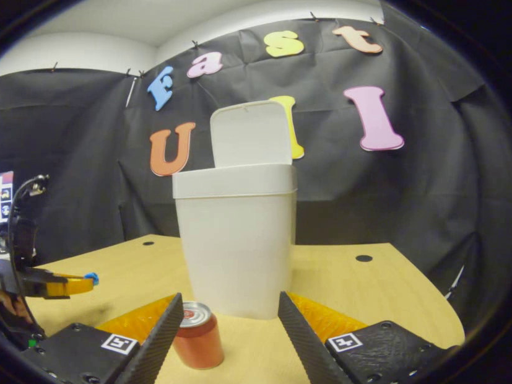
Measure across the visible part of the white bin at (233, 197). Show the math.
Actual span ≈ 19.0 cm
Edge pixels: (178, 222), (295, 205)
Span in pixels = √((295 - 178)² + (222 - 205)²) = 118 px
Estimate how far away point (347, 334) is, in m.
0.064
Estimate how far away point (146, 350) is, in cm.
6.4
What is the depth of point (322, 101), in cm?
60.8
